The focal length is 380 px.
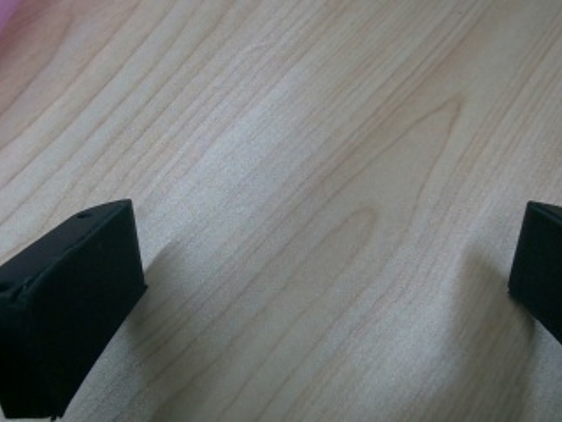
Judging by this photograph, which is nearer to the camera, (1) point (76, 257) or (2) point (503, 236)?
(1) point (76, 257)

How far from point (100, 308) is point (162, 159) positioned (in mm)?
53

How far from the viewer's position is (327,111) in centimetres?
11.8

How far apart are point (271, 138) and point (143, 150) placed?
38 mm

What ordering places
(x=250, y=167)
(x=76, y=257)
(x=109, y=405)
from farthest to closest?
1. (x=250, y=167)
2. (x=109, y=405)
3. (x=76, y=257)

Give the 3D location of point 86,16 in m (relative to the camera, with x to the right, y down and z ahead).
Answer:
(-0.070, -0.070, 0.139)

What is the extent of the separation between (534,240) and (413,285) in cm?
2.9

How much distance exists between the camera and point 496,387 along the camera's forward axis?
0.085 metres

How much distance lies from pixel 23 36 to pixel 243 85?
0.269ft

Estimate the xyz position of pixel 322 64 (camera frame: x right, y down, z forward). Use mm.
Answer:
(14, -49, 126)

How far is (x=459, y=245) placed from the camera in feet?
0.325

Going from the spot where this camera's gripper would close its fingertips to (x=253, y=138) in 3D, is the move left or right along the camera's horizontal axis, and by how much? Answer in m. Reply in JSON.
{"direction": "left", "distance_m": 0.021}

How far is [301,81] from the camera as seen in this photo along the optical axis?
123 mm

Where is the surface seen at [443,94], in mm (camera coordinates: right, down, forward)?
(52, -37, 120)

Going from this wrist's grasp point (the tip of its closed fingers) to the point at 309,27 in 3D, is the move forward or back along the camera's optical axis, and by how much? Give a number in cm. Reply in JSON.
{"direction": "forward", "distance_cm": 2.0}

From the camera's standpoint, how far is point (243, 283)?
0.318ft

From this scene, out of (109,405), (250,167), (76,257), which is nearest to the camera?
(76,257)

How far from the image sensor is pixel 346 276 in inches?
3.81

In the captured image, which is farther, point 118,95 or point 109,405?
point 118,95

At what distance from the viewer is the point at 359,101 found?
0.119m

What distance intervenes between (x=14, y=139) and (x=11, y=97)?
0.057ft

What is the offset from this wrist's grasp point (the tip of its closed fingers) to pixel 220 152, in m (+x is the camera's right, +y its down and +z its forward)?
(-0.031, -0.025, 0.000)

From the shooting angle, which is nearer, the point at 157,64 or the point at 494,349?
the point at 494,349

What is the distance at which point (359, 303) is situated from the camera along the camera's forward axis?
0.094 metres

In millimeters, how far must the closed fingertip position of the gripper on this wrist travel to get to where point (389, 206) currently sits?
21

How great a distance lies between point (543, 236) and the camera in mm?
74
